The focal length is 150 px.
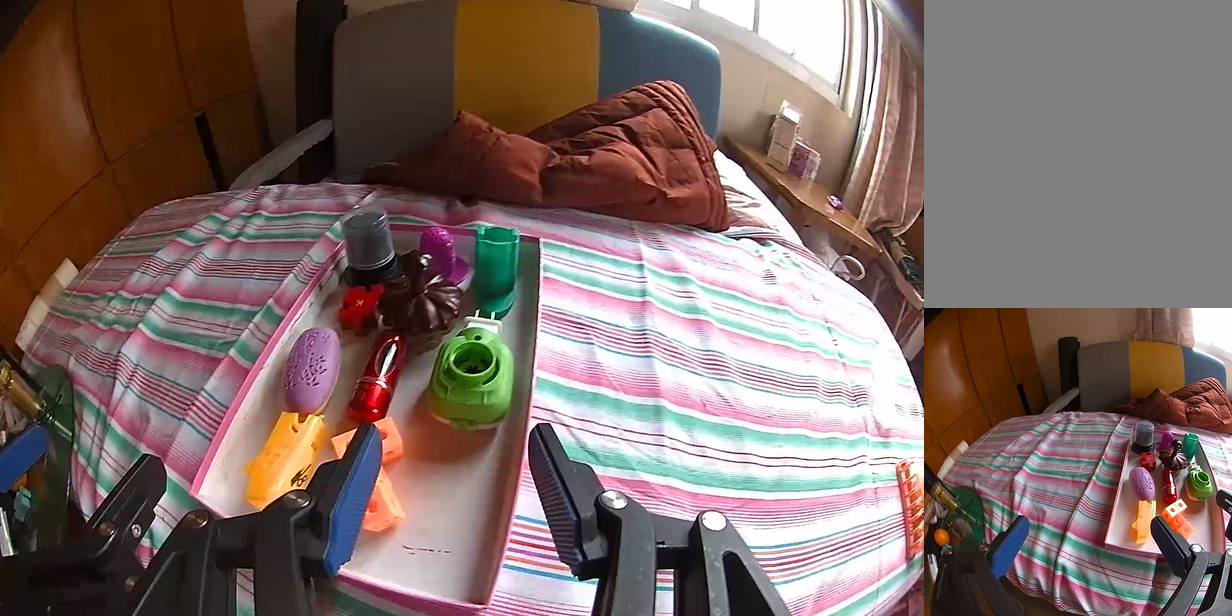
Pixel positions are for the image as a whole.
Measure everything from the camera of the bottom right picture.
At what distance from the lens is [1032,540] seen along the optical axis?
0.693 feet

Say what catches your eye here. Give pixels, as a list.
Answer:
- orange-brown wooden wall panels [953,379]

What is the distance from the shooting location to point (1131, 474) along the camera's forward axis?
24.8 centimetres

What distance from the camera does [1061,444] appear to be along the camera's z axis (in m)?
0.420

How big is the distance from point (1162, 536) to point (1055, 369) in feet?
4.988

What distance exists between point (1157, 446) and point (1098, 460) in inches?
6.07

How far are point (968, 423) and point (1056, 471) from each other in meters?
0.786

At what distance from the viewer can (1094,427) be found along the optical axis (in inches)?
17.98

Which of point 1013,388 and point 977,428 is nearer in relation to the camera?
point 977,428

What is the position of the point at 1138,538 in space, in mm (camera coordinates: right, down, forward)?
(78, 100, 161)

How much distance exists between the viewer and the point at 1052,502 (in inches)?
10.69

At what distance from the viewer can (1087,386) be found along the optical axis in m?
0.978

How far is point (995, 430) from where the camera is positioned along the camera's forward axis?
68.8cm

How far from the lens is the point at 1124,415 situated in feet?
1.583

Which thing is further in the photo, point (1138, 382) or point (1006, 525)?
point (1138, 382)

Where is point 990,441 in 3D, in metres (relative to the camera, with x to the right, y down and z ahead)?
(-0.414, -0.104, 0.595)

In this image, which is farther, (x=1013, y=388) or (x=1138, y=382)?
(x=1013, y=388)

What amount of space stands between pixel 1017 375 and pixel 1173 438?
1.247 m
